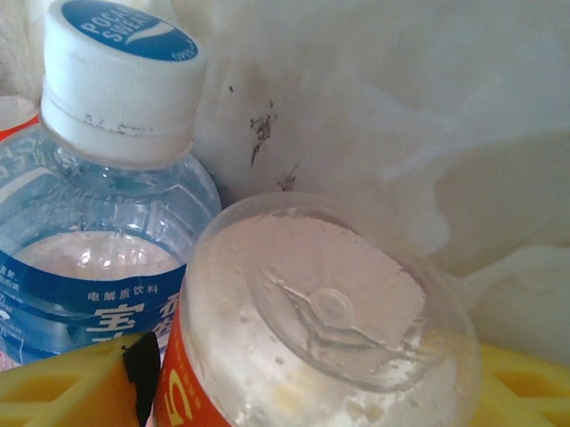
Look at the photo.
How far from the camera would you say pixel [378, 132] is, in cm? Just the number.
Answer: 8.0
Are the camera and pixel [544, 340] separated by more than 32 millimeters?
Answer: Yep.
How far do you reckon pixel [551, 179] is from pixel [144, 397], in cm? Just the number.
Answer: 10.1
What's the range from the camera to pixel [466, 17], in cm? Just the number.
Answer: 6.4
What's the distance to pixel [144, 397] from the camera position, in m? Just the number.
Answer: 0.085
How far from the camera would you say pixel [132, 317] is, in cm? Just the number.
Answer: 8.3
